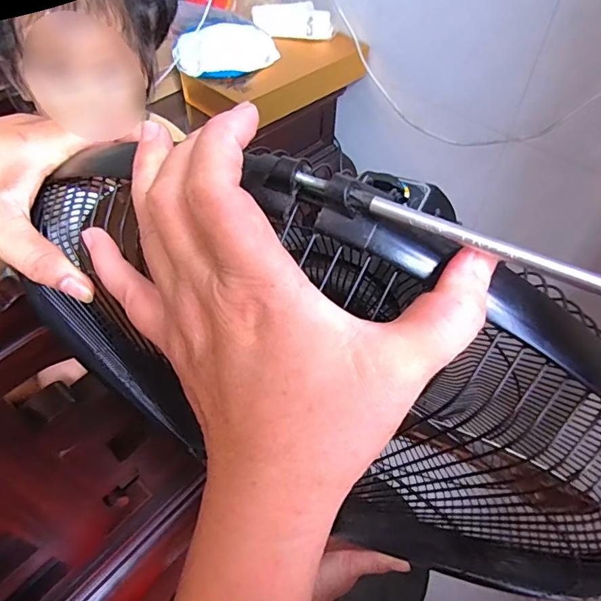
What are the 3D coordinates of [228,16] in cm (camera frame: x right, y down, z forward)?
(-16.2, -63.6, 108.4)

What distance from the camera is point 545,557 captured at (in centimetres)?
31.8

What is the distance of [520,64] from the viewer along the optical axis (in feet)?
3.15

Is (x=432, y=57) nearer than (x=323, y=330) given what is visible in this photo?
No

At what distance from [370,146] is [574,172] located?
48.8 centimetres

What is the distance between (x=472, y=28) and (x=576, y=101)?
0.26 metres

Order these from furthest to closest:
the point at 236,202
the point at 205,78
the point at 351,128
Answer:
1. the point at 351,128
2. the point at 205,78
3. the point at 236,202

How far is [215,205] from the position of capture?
153 mm

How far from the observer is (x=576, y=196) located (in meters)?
1.06

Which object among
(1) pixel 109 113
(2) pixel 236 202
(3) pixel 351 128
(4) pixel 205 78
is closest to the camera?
(2) pixel 236 202

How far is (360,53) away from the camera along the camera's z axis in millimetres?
1139

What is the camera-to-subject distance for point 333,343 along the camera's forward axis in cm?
16.2

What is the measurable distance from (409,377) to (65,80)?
1.694 ft

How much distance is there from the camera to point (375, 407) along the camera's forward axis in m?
0.16

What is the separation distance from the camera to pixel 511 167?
1.11 m

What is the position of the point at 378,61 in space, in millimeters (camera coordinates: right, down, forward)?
(186, -568, 1151)

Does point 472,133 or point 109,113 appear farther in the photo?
point 472,133

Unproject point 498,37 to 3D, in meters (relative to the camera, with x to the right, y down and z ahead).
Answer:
(0.398, -0.528, 0.971)

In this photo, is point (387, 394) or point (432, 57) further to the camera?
point (432, 57)

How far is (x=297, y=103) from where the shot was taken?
4.036 feet

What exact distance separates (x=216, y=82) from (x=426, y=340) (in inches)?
39.90

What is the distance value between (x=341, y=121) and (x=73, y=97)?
86.8 centimetres
